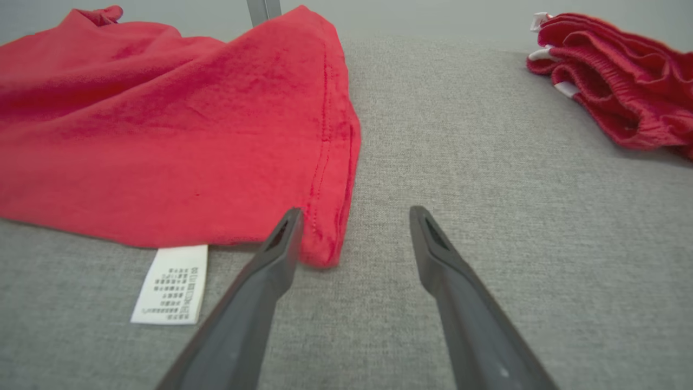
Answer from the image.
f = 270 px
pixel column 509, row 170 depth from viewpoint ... 15.2 cm
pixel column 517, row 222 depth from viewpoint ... 13.0 cm
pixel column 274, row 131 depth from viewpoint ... 16.3 cm
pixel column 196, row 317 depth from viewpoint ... 10.4 cm
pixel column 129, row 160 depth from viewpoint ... 14.7 cm
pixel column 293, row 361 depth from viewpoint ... 9.8 cm
